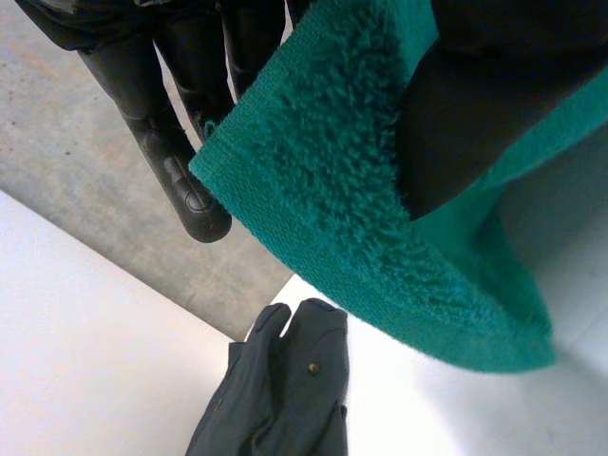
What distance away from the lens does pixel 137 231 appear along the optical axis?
0.705m

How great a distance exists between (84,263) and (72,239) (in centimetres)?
5.5

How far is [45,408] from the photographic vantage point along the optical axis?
1.485ft

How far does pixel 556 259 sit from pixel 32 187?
2.564 feet

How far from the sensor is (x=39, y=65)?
618 millimetres

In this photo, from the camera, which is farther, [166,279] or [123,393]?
[166,279]

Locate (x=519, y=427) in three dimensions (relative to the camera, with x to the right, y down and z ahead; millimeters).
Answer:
(132, 120, 227)

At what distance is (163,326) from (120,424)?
19.9cm

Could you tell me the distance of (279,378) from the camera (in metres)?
0.404

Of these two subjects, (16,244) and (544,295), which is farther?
(16,244)

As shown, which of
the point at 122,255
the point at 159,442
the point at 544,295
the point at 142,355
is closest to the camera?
the point at 544,295

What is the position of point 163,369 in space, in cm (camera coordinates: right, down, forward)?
(-22.8, 22.3, 59.8)

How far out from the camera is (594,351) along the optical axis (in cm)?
22.3

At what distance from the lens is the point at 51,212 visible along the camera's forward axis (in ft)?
2.209

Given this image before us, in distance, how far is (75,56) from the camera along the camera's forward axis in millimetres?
623

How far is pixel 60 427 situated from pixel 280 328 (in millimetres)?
293

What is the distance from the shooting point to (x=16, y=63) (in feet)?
2.010

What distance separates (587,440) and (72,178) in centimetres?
76.6

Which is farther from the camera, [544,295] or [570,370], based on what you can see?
[544,295]

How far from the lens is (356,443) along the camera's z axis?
0.324 metres

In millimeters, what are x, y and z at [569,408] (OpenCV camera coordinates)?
(153, 103, 213)

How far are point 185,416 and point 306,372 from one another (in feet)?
0.882

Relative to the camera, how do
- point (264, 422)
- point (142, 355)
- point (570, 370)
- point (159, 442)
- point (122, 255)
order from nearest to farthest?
1. point (570, 370)
2. point (264, 422)
3. point (159, 442)
4. point (142, 355)
5. point (122, 255)
